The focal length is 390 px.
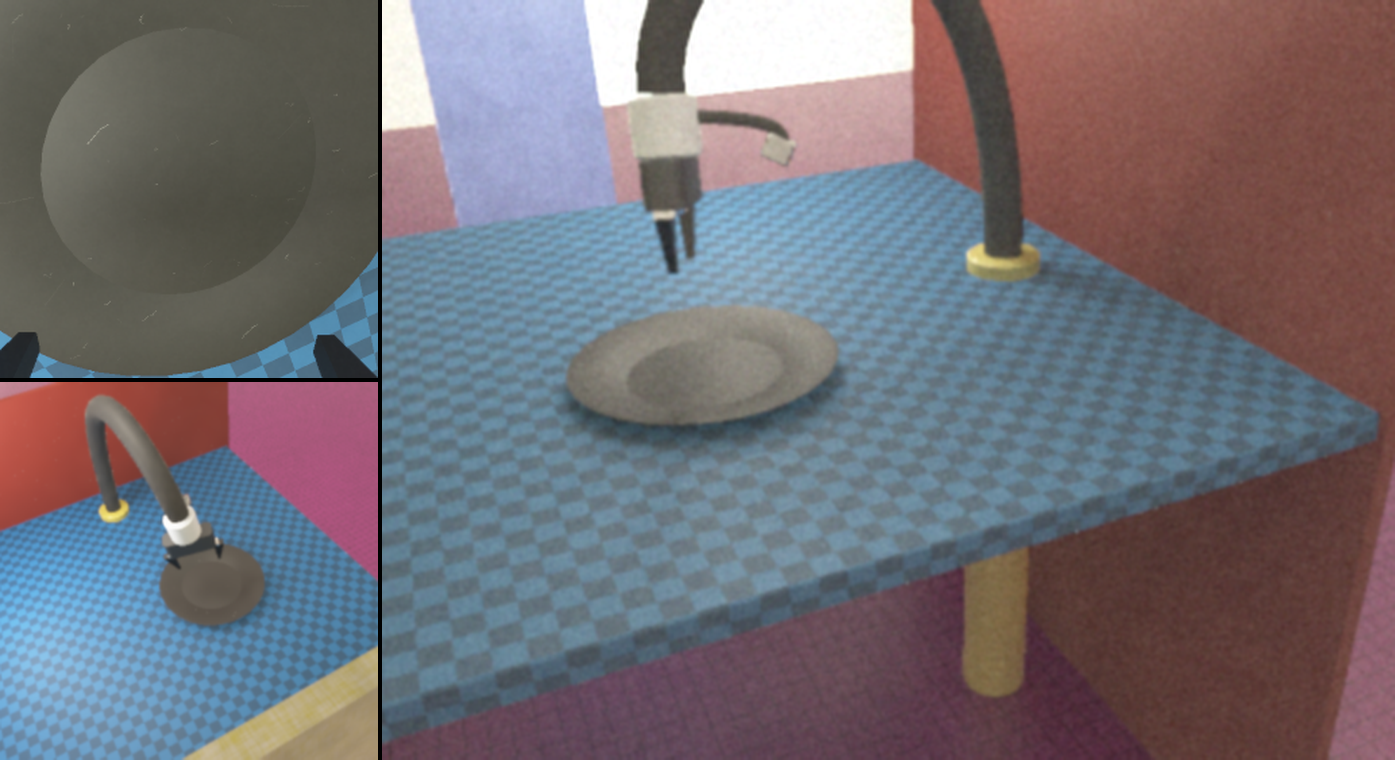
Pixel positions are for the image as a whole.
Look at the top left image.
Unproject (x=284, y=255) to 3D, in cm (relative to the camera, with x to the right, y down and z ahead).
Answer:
(6.2, 4.4, 25.1)

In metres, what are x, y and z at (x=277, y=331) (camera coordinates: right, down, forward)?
(0.061, 0.098, 0.262)

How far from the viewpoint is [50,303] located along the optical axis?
220mm

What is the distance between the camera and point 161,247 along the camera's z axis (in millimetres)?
231

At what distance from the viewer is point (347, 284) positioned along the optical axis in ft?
0.844

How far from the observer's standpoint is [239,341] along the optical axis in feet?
0.852

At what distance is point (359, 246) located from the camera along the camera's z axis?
250 millimetres

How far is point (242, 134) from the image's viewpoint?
215 millimetres

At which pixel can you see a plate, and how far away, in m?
[159, 148], 0.208 m

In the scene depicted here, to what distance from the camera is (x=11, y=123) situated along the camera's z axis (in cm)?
18.2

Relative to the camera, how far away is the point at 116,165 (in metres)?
0.206
